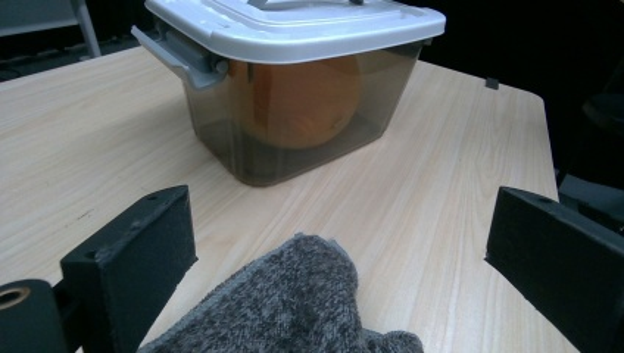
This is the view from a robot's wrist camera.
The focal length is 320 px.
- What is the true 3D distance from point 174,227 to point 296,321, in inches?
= 4.8
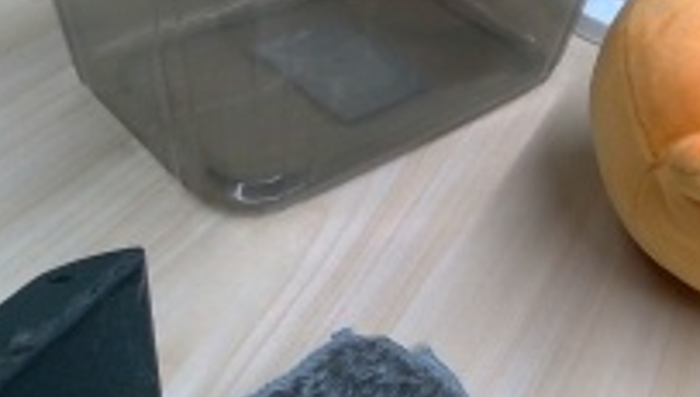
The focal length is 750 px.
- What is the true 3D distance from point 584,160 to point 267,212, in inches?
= 5.3
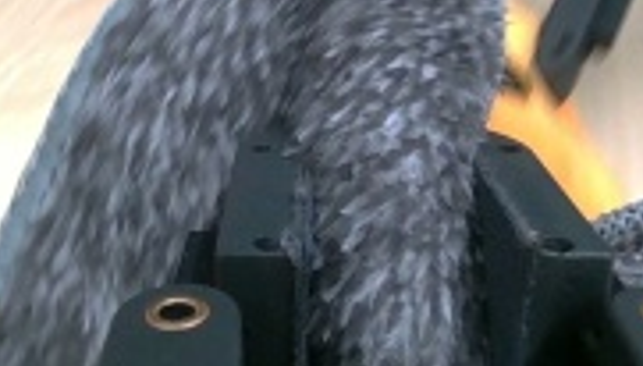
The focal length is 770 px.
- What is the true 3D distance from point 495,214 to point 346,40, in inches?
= 1.6
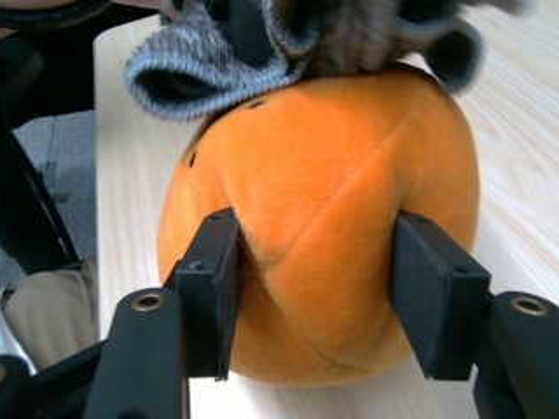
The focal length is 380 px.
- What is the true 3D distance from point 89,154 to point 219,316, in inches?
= 58.7
